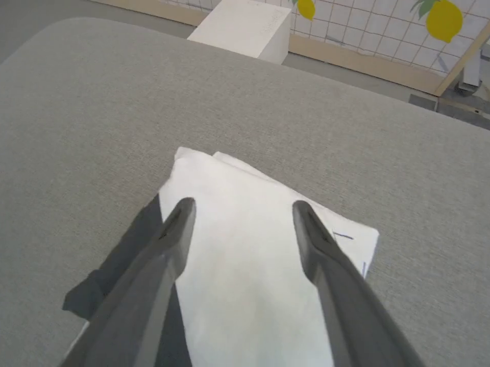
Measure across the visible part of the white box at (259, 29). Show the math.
Physical size ≈ 25.1 cm
Edge pixels: (207, 15), (288, 37)
Apparent size = √((288 - 207)² + (37 - 15)²) = 84 px
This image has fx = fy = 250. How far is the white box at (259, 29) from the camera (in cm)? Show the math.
Distance = focal length · physical size / apparent size = 250 · 25.1 / 84 = 74.7 cm
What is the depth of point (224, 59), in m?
0.331
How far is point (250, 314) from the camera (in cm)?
18.1
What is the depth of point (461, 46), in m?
0.569
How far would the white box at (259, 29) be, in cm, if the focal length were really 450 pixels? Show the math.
Distance = focal length · physical size / apparent size = 450 · 25.1 / 84 = 134.5 cm
